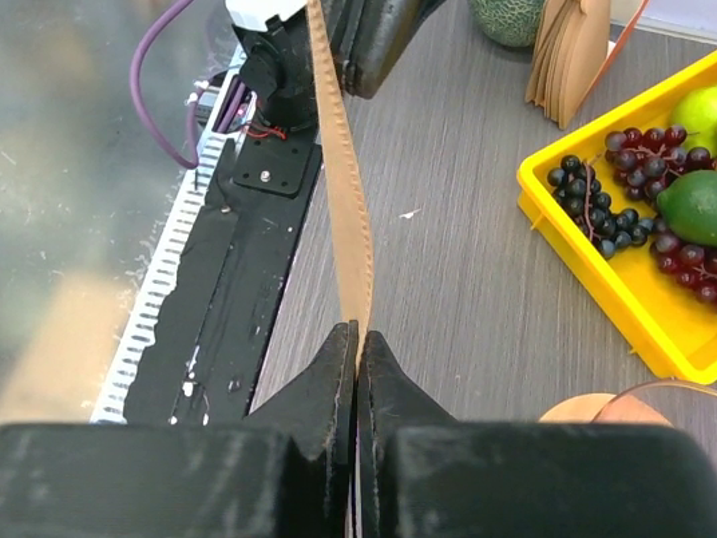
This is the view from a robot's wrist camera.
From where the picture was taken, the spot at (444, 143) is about 0.56 meters away.
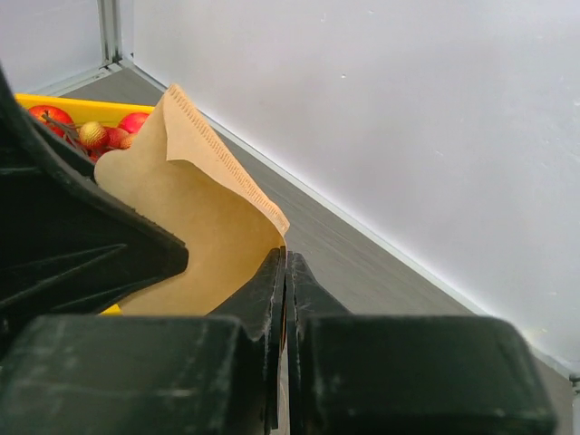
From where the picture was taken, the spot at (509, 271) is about 0.63 meters away.
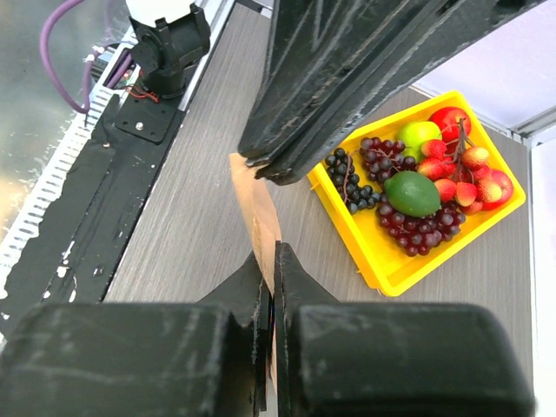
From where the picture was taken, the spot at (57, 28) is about 0.50 meters away.
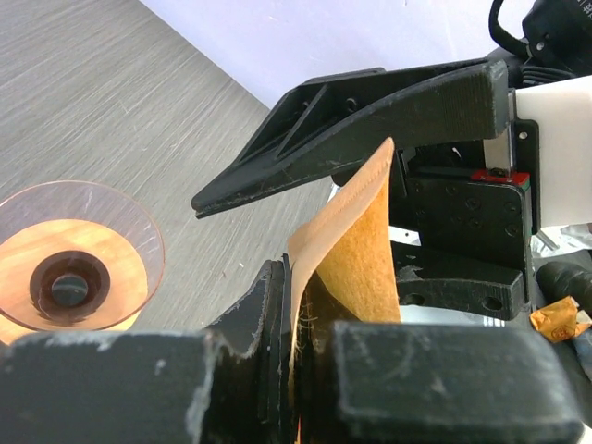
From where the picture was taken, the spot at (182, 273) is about 0.51 meters away.
